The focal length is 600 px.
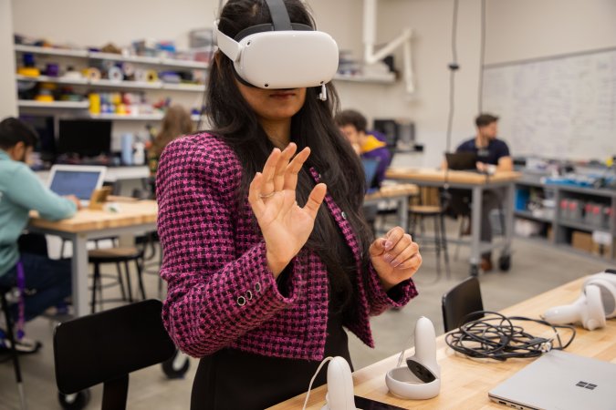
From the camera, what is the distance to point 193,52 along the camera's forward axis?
6.56 meters

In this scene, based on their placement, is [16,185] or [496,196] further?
[496,196]

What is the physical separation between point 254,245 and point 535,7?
698 centimetres

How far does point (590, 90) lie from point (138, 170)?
476cm

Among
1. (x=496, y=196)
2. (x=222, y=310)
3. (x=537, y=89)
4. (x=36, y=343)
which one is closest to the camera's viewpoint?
(x=222, y=310)

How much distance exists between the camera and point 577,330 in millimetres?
1527

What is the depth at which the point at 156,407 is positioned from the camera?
2.69 meters

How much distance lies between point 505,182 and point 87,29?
4338mm

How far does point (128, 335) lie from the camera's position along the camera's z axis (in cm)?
139

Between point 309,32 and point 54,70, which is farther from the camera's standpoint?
point 54,70

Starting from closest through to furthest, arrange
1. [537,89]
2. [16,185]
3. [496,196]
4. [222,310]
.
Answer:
[222,310], [16,185], [496,196], [537,89]

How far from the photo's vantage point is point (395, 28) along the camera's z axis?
8.80 metres

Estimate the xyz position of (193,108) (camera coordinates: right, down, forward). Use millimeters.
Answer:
(-1295, -1093, 6797)

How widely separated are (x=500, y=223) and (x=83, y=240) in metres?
3.77

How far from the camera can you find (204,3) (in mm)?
7059

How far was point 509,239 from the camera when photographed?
532 cm

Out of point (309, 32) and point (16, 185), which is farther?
point (16, 185)

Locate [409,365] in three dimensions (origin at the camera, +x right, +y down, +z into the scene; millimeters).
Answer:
(199, 316, 1174)

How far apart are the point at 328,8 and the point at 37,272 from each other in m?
6.42

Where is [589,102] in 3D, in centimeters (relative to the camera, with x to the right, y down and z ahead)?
(299, -109, 634)

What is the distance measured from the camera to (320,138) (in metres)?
1.26

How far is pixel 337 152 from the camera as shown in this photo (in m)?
1.31

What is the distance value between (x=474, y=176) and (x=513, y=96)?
109 inches
